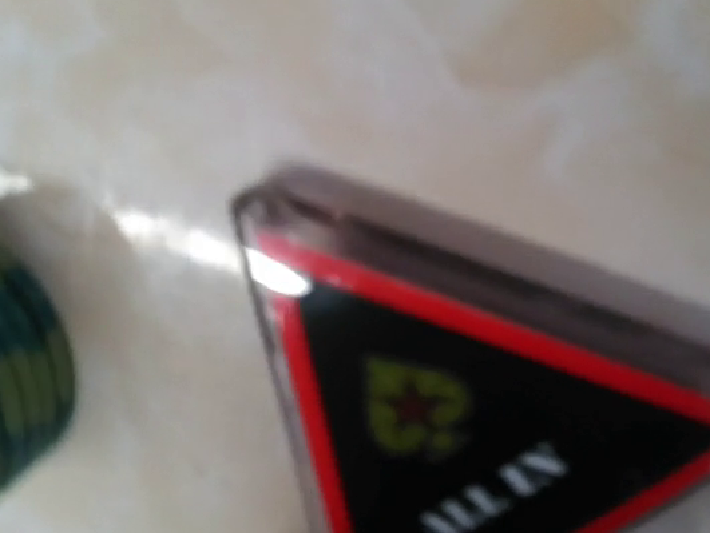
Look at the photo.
Work out how far the point at (453, 155) is from the camera's viewpoint. No need to be exact. about 7 centimetres
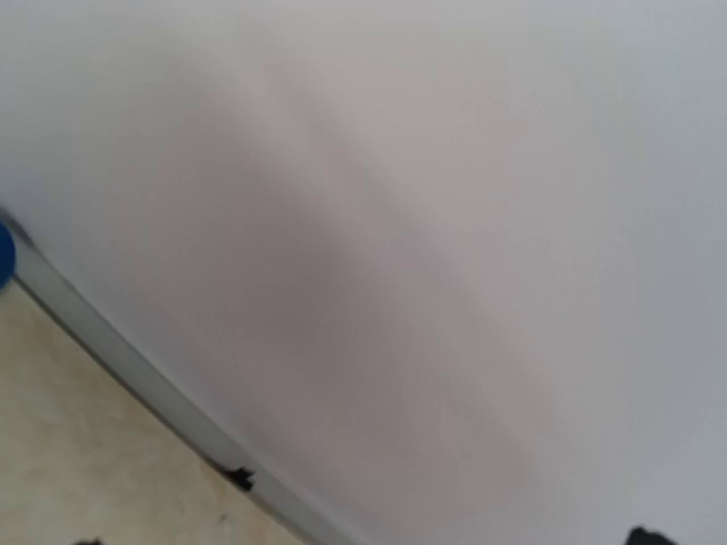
Work out how far the point at (170, 421) is from the camera's viewpoint. No need to be exact. about 29 centimetres
